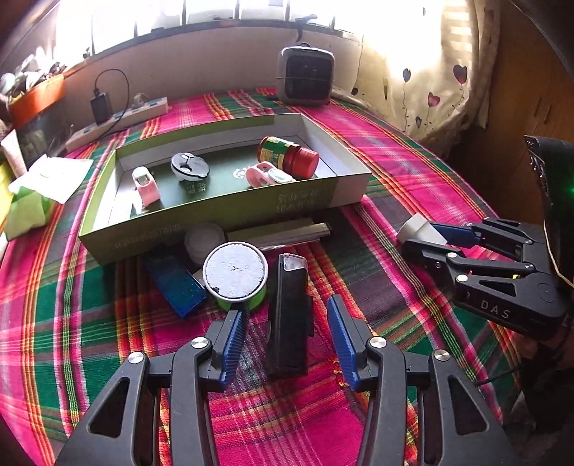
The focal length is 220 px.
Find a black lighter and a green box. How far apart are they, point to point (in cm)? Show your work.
Black lighter: pixel (290, 321), depth ~ 10.2 cm
Green box: pixel (114, 230), depth ~ 11.5 cm
Offset in the image plane ~ 12.6 cm
Depth offset = 11.5 - 10.2 = 1.3 cm
Distance = sqrt(offset in the image plane**2 + depth offset**2) = sqrt(12.6**2 + 1.3**2) = 12.7 cm
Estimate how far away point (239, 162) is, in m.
0.23
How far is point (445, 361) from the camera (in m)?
0.06
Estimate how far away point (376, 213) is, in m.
0.20
